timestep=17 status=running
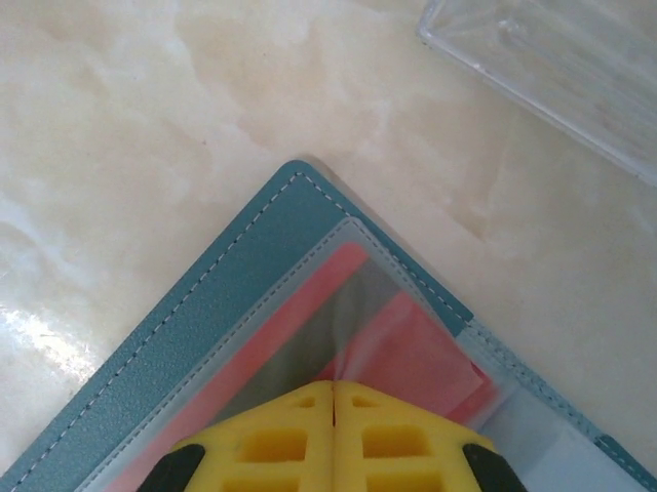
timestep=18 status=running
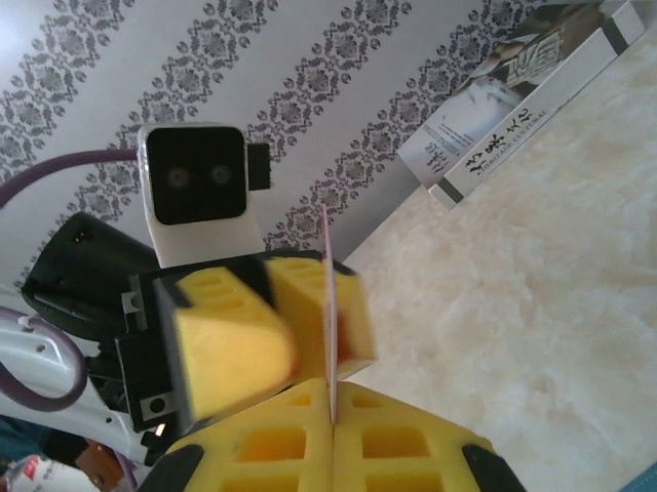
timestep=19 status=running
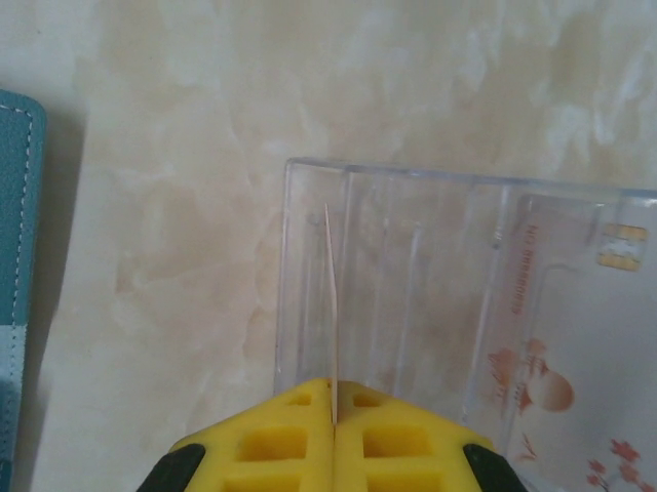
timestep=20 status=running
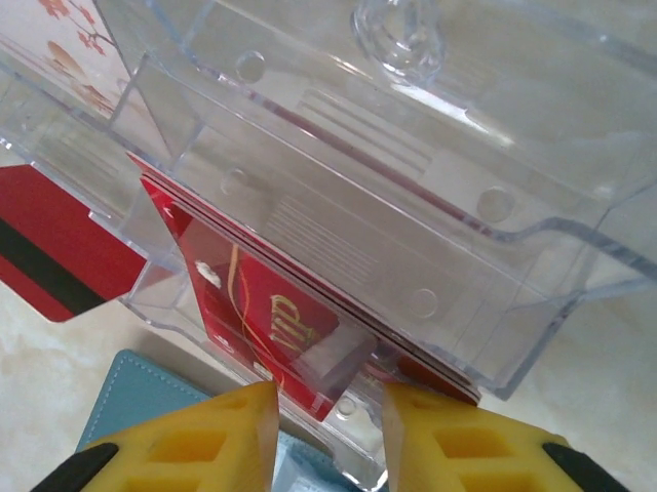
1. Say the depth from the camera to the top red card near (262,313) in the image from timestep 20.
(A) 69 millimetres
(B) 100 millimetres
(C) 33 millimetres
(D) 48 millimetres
(B) 100 millimetres
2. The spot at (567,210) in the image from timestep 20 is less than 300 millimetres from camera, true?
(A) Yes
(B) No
(A) Yes
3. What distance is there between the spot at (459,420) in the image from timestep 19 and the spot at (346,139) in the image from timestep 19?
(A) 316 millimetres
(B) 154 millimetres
(B) 154 millimetres
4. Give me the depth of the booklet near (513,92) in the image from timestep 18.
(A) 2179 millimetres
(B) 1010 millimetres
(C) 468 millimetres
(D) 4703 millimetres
(C) 468 millimetres
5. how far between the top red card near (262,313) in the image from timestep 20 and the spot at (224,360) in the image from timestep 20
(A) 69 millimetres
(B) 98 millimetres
(A) 69 millimetres
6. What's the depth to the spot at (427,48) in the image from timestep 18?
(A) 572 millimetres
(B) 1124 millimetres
(A) 572 millimetres
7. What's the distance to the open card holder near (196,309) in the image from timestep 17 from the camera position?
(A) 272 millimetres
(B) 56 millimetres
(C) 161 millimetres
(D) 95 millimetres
(D) 95 millimetres
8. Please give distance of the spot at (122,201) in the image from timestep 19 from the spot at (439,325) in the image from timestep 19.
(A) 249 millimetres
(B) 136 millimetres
(B) 136 millimetres
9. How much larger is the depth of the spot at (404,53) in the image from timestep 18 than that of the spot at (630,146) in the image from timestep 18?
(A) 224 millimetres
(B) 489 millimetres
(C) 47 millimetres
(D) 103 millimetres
(A) 224 millimetres
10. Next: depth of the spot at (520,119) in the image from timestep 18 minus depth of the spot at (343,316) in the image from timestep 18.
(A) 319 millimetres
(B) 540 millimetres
(A) 319 millimetres
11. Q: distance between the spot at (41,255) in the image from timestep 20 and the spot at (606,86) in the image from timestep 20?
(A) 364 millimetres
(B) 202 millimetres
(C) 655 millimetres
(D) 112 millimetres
(B) 202 millimetres
